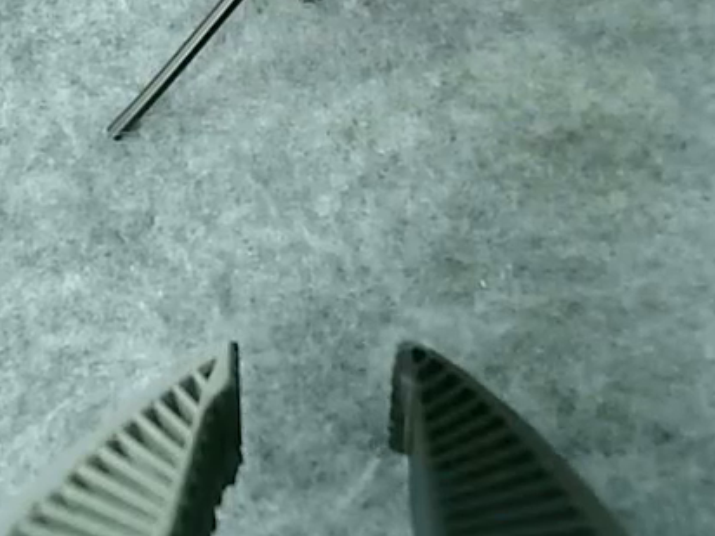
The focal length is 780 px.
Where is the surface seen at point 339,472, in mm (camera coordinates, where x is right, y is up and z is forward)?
(-3, -38, 149)

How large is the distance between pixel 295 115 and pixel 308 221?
2.4cm

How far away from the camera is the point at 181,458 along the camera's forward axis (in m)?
0.098

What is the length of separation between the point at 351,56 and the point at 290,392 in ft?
0.240

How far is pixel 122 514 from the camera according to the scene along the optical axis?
0.089 meters

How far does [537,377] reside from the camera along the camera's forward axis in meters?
0.150

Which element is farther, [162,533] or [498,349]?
[498,349]

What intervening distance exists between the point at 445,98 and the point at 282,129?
0.116 feet

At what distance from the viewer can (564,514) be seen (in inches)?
3.60

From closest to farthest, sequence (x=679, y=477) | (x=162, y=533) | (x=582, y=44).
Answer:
(x=162, y=533) < (x=679, y=477) < (x=582, y=44)

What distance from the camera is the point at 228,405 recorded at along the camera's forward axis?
11.4 centimetres

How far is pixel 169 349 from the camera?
157 mm

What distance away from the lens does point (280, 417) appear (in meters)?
0.152

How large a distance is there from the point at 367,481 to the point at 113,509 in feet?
0.217

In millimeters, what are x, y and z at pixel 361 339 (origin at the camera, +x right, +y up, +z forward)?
(1, -14, 154)

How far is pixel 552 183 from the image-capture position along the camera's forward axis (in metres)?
0.159

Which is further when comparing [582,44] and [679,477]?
[582,44]

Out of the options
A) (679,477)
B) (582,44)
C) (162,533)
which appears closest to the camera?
(162,533)

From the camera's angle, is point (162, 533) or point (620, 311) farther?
point (620, 311)

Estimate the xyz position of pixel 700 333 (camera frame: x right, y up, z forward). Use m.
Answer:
(0.064, -0.012, 0.150)

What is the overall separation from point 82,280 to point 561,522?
0.111 metres

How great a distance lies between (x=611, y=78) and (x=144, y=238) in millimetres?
103

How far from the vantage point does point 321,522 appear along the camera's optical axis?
0.147m
